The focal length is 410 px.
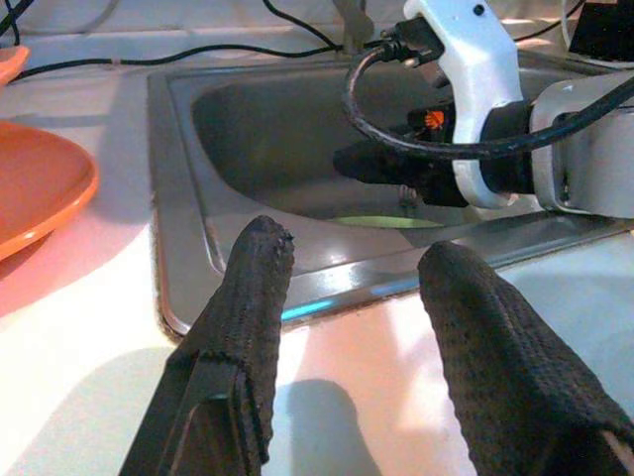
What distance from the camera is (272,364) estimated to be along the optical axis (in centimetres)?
7.9

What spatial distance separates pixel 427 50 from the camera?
196mm

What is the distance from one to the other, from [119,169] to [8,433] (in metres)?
0.174

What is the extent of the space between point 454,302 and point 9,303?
0.156 metres

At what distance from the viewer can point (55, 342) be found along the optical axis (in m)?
0.132

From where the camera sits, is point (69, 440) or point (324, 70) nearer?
point (69, 440)

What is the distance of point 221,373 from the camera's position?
6.1 cm

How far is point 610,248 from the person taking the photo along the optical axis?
7.08 inches

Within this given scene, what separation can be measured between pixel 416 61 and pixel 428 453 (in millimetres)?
174

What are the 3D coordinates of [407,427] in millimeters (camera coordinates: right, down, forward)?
(24, 52, 111)

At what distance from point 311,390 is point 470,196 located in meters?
0.145

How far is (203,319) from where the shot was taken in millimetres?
71

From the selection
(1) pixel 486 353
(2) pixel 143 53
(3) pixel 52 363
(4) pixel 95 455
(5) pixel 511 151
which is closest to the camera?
(1) pixel 486 353

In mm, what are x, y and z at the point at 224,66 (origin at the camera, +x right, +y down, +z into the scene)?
(-112, -204, 466)

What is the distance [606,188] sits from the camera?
170 millimetres

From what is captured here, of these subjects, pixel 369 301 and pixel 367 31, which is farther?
pixel 367 31

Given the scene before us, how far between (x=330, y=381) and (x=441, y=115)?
0.525ft

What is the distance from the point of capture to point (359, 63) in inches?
7.33

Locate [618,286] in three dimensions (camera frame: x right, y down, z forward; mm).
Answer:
(121, 18, 161)

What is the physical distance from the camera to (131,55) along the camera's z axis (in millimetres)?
475

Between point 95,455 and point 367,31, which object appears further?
point 367,31

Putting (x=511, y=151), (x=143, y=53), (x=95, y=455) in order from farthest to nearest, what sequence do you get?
(x=143, y=53)
(x=511, y=151)
(x=95, y=455)

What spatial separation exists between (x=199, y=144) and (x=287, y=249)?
0.648 ft
